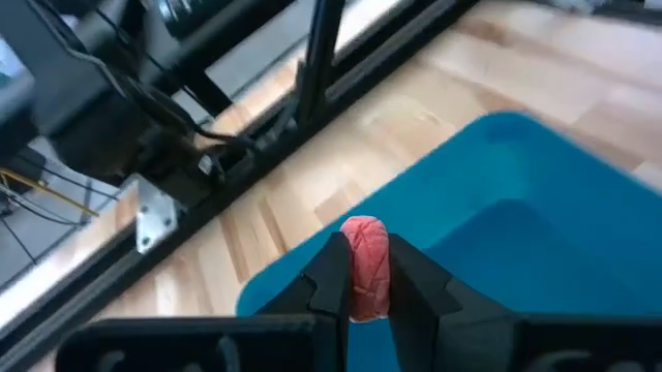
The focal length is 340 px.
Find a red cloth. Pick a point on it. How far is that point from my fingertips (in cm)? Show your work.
Where the fingertips would meet: pixel (365, 248), depth ≈ 11.0 cm
Red cloth: pixel (364, 230), depth ≈ 9.8 cm
Ahead = object depth − fingertip depth = 9.8 − 11.0 = -1.2 cm
Right of the fingertips ≈ -0.1 cm
Down from the fingertips ≈ -0.7 cm
Total distance = √(ahead² + right² + down²) = √((-1.2)² + (-0.1)² + (-0.7)²) = 1.4 cm
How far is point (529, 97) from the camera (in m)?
0.257
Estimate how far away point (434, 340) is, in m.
0.061
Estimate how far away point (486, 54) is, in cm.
30.3
